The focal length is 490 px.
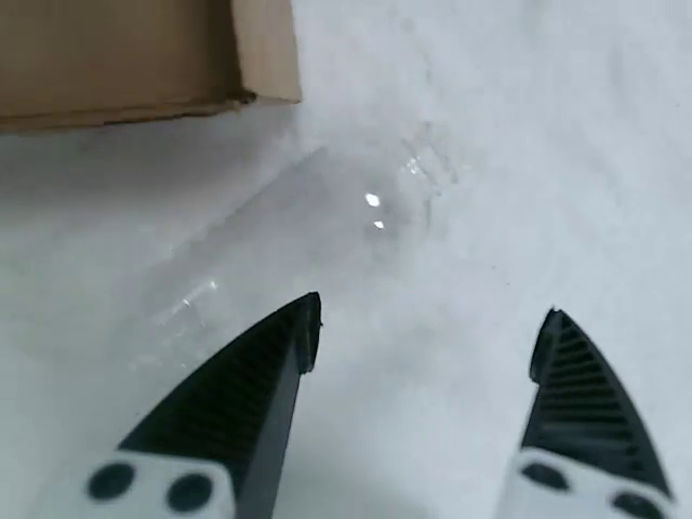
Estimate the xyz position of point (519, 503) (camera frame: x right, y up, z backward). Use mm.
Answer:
(24, -36, -72)

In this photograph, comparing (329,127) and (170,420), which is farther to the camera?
(329,127)

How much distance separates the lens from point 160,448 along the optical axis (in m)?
0.083

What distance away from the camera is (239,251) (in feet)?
0.579

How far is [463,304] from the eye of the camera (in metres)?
0.176

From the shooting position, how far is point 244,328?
0.184 m

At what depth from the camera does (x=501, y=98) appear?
0.511 feet

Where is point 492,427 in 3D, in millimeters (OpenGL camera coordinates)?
(53, -65, -189)

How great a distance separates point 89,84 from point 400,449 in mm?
174

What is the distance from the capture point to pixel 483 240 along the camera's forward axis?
6.63 inches

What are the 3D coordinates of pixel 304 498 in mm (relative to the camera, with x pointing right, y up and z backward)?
(-21, -99, -203)

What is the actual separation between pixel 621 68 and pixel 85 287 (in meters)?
0.199

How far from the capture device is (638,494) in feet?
0.242

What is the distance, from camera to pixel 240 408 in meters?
0.096

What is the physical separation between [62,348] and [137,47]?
4.62 inches

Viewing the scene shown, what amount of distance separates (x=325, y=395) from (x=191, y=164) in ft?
0.325

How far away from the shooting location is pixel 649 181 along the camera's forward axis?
16.1 centimetres

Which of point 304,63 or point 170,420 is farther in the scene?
point 304,63

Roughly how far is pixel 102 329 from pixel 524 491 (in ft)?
0.552

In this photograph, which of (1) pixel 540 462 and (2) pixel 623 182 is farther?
(2) pixel 623 182
